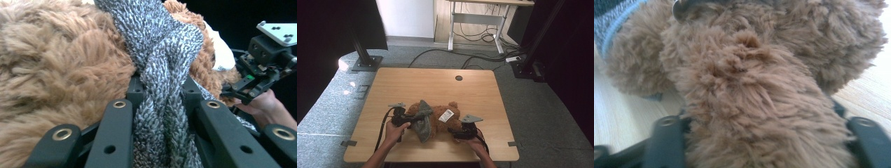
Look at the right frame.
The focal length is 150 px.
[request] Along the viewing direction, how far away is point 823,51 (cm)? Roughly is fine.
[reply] 8 cm
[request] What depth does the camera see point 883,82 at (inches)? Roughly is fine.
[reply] 6 in
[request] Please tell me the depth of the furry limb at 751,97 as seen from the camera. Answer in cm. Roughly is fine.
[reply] 7 cm
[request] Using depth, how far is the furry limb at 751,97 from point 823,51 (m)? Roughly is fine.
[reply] 0.05 m
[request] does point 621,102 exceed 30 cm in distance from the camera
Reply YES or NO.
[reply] NO
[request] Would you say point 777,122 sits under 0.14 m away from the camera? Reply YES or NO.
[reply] YES
